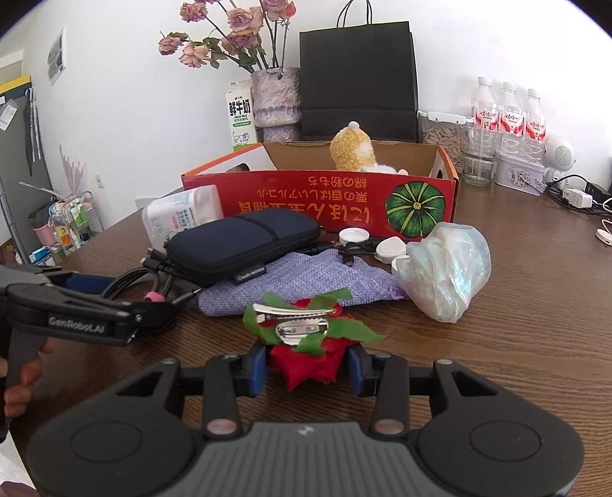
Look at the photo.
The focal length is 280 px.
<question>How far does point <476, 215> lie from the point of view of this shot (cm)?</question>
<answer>approximately 33.3 cm</answer>
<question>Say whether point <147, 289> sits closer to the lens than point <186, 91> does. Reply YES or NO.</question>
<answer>YES</answer>
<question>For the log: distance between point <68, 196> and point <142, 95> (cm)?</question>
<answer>approximately 130.6 cm</answer>
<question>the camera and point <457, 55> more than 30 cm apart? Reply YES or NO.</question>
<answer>YES</answer>
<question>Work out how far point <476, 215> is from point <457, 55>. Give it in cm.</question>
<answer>approximately 44.5 cm</answer>
